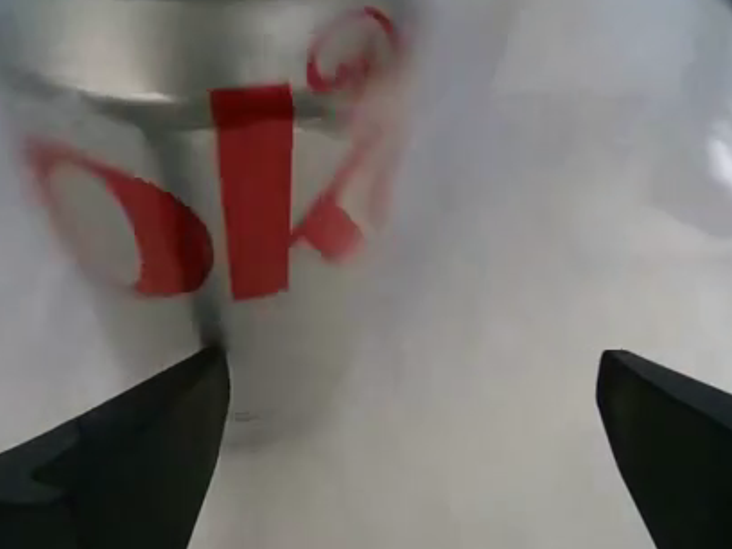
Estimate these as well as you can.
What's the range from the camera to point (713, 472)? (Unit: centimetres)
7.5 cm
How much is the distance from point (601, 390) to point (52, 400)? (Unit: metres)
0.137 m
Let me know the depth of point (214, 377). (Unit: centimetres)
9.9 cm
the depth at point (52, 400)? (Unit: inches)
6.0 in
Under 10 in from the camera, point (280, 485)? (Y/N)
Y
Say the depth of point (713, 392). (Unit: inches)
3.4 in
